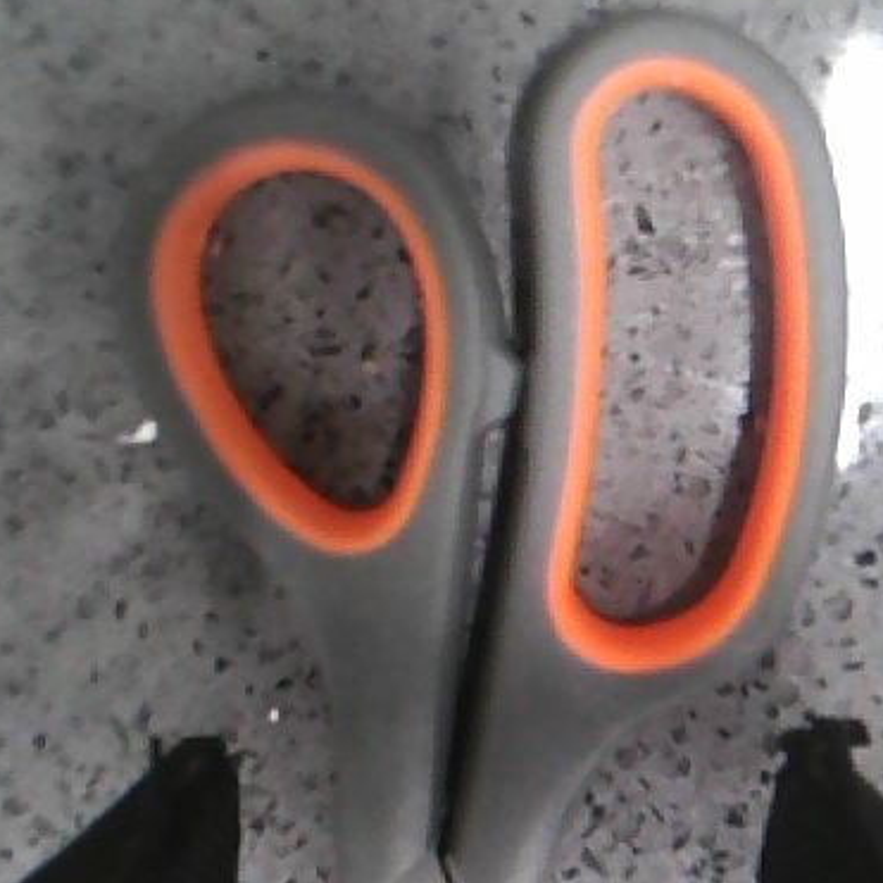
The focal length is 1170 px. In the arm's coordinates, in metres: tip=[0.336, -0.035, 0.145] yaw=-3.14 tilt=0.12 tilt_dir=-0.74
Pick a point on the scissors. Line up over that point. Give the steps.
Scissors: at (481, 691)
Going straight down, the gripper lands at: (514, 745)
Gap right in the image ≈ -0.004 m
Gap up in the image ≈ 0.006 m
Image right, in the arm's axes = (cos(yaw), sin(yaw)) = (cos(-3.14), sin(-3.14)) = (-1.000, -0.002)
Image up, in the arm's axes = (-sin(yaw), cos(yaw)) = (0.002, -1.000)
Move = gap right × image right + gap up × image up = -0.004 × (-1.000, -0.002) + 0.006 × (0.002, -1.000) = (0.004, -0.006) m
Goal = tip + move = (0.336, -0.035) + (0.004, -0.006) = (0.340, -0.041) m
Distance to move = √(0.004² + (-0.006)²) = 0.007 m
Lined up before the move (within 0.02 m)? 0.007 < 0.02, so yes
